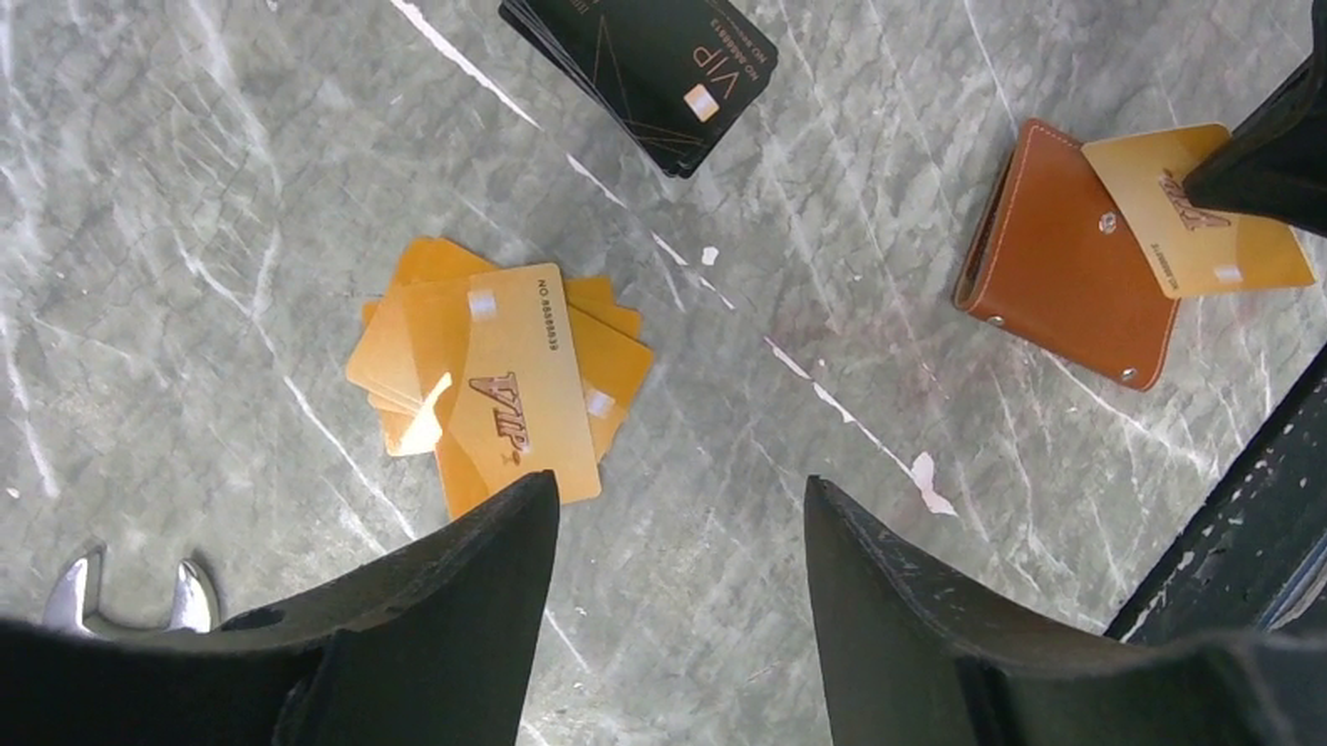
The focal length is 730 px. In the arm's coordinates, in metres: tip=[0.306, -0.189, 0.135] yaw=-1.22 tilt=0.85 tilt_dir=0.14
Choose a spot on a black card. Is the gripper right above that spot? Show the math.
Black card: at (667, 59)
Where the gripper would land: (616, 431)
Error right in the picture ~ 0.018 m
Error up in the picture ~ 0.133 m
Picture right, in the arm's axes = (cos(yaw), sin(yaw)) = (cos(-1.22), sin(-1.22)) = (0.344, -0.939)
Picture up, in the arm's axes = (-sin(yaw), cos(yaw)) = (0.939, 0.344)
Move = error right * picture right + error up * picture up = 0.018 * (0.344, -0.939) + 0.133 * (0.939, 0.344) = (0.131, 0.029) m
Target = tip + move = (0.306, -0.189) + (0.131, 0.029) = (0.437, -0.160) m
Distance to move = sqrt(0.131**2 + 0.029**2) = 0.134 m
Lined up (within 0.02 m)? 0.134 >= 0.02, so no
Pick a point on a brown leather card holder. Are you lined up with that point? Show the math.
Brown leather card holder: at (1058, 284)
Where the gripper would land: (616, 431)
Error right in the picture ~ 0.177 m
Error up in the picture ~ 0.059 m
Picture right, in the arm's axes = (cos(yaw), sin(yaw)) = (cos(-1.22), sin(-1.22)) = (0.344, -0.939)
Picture up, in the arm's axes = (-sin(yaw), cos(yaw)) = (0.939, 0.344)
Move = error right * picture right + error up * picture up = 0.177 * (0.344, -0.939) + 0.059 * (0.939, 0.344) = (0.116, -0.146) m
Target = tip + move = (0.306, -0.189) + (0.116, -0.146) = (0.422, -0.335) m
Distance to move = sqrt(0.116**2 + (-0.146)**2) = 0.186 m
Lined up (within 0.02 m)? 0.186 >= 0.02, so no
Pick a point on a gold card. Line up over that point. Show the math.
Gold card: at (515, 423)
Where the gripper would land: (616, 431)
Error right in the picture ~ -0.036 m
Error up in the picture ~ 0.005 m
Picture right, in the arm's axes = (cos(yaw), sin(yaw)) = (cos(-1.22), sin(-1.22)) = (0.344, -0.939)
Picture up, in the arm's axes = (-sin(yaw), cos(yaw)) = (0.939, 0.344)
Move = error right * picture right + error up * picture up = -0.036 * (0.344, -0.939) + 0.005 * (0.939, 0.344) = (-0.008, 0.036) m
Target = tip + move = (0.306, -0.189) + (-0.008, 0.036) = (0.298, -0.153) m
Distance to move = sqrt((-0.008)**2 + 0.036**2) = 0.037 m
Lined up to begin with (within 0.02 m)? 0.037 >= 0.02, so no
